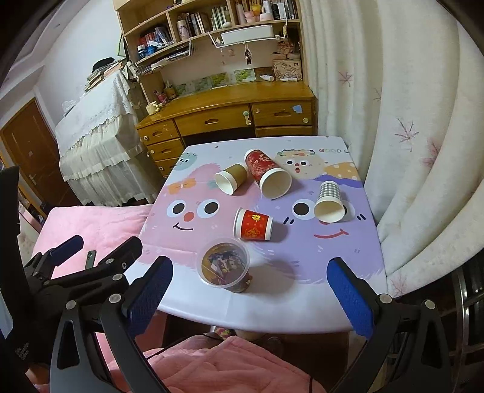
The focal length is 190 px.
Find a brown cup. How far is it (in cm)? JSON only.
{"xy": [230, 179], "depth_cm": 50.3}
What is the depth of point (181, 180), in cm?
64.1
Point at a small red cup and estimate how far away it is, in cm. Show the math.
Pixel: (253, 225)
Opposite edges: (234, 222), (271, 230)
Span in pixels = sqrt((271 - 234)**2 + (230 - 222)**2) = 38 px
Real span ~ 8.1 cm
Distance from the camera = focal length * real span / span in pixels = 190 * 8.1 / 38 = 40.5 cm
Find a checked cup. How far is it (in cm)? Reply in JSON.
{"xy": [330, 198], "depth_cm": 38.9}
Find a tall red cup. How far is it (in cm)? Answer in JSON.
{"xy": [267, 173], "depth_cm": 45.2}
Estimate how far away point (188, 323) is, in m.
0.934
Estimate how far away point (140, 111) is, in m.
1.181
